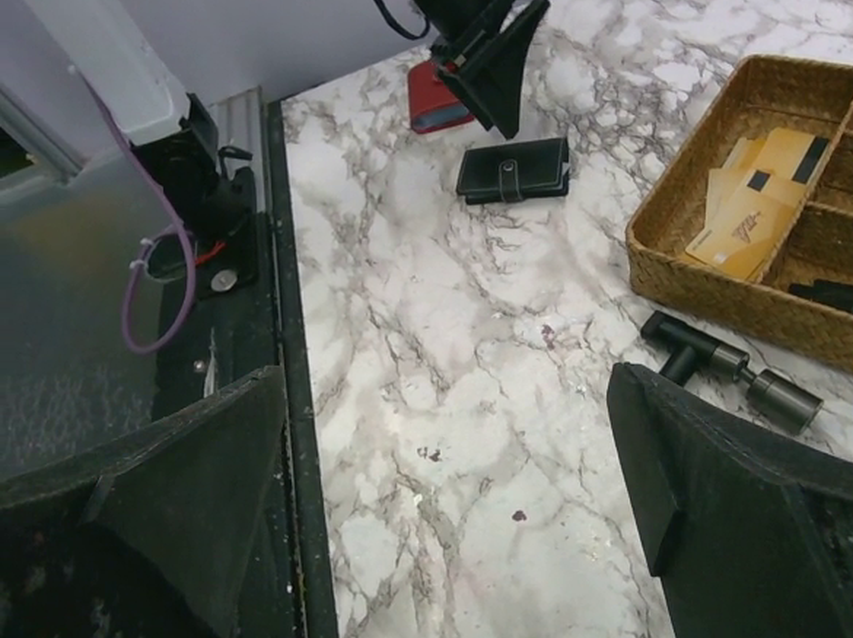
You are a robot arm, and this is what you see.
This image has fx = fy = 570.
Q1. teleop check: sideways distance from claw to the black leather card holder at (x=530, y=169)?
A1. right by 6.5 cm

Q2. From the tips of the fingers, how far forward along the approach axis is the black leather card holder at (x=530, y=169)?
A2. roughly 37.9 cm

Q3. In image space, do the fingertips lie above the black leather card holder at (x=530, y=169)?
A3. no

